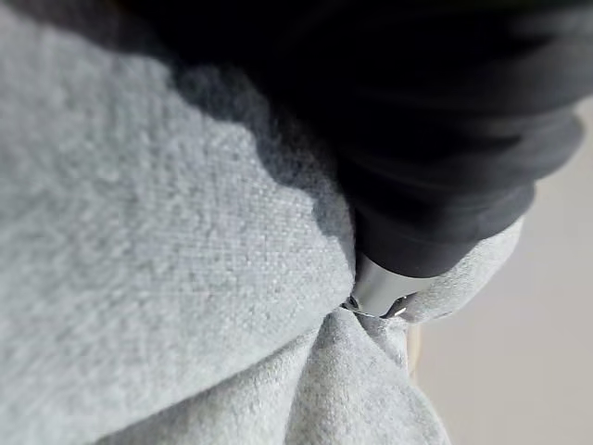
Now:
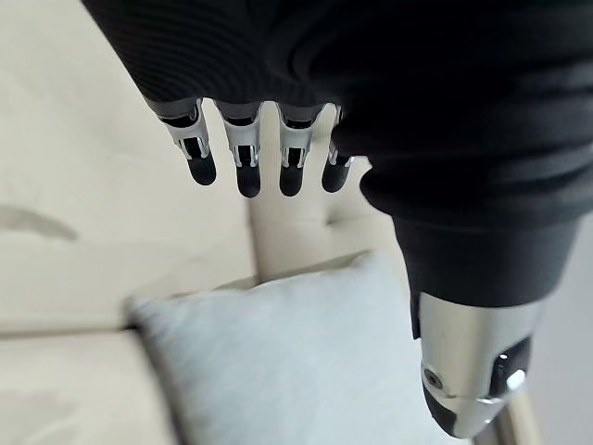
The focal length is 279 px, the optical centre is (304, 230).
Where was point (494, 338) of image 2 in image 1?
moved
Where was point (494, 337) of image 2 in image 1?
moved
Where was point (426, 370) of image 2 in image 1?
on the gripper
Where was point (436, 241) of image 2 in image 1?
on the gripper
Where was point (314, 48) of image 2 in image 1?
on the gripper
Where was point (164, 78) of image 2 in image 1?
moved
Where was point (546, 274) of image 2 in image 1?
on the gripper
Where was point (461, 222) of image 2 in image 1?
on the gripper
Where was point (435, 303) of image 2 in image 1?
on the gripper
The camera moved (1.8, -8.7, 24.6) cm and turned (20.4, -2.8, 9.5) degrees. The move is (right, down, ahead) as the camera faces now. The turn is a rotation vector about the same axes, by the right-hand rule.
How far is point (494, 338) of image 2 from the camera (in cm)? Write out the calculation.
Match in image 1: it moved, so can't triangulate
Depth ≈ 7.9 cm
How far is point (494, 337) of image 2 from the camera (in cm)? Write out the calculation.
Match in image 1: it moved, so can't triangulate
Depth ≈ 7.9 cm
